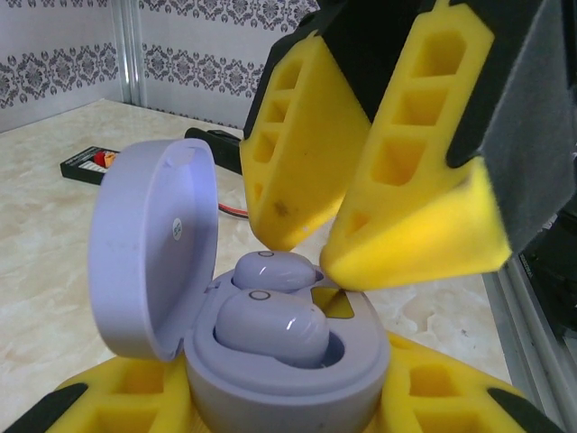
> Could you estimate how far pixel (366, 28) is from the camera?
It's 11 cm away.
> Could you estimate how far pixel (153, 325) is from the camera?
It's 6 cm away.
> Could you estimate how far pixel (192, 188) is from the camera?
It's 9 cm away.
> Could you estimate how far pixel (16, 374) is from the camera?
It's 24 cm away.
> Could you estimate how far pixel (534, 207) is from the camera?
It's 8 cm away.
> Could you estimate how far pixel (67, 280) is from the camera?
It's 32 cm away.
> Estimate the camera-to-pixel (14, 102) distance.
I'd say 56 cm.
